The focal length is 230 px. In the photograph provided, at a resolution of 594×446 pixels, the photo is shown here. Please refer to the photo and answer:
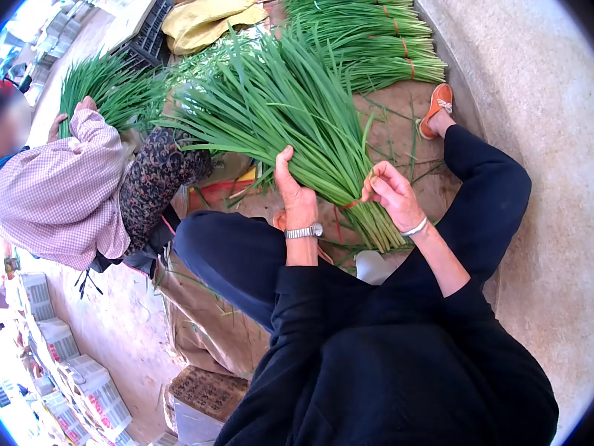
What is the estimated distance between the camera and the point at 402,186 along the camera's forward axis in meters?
0.33

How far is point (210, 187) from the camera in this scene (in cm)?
76.3

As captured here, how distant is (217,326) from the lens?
0.73 metres

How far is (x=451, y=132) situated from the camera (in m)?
0.50

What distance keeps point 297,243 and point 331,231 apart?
365 mm

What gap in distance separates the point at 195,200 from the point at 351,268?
0.60 m

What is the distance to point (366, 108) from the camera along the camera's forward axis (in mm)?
684

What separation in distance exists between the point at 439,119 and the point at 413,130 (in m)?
0.12

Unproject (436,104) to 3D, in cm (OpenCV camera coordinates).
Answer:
(46.2, -38.8, 56.9)

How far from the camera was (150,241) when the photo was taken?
58.7 cm

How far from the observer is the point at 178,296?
76.5 cm

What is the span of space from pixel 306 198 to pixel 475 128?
656mm

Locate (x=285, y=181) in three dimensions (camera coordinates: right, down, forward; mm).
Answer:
(-20, -69, 375)

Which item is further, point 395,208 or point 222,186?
point 222,186

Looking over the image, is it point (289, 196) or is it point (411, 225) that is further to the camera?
point (289, 196)

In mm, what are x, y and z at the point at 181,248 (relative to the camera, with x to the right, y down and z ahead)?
(-188, 41, 336)

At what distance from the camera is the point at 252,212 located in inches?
29.71

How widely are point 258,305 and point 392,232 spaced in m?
0.28

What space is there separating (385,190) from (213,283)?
30.9 cm

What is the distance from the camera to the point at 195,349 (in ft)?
2.33

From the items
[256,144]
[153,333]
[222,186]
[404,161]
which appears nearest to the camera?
[256,144]

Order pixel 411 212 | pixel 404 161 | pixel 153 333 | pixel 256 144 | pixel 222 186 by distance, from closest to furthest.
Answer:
1. pixel 411 212
2. pixel 256 144
3. pixel 404 161
4. pixel 222 186
5. pixel 153 333

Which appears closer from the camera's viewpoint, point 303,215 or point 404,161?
point 303,215
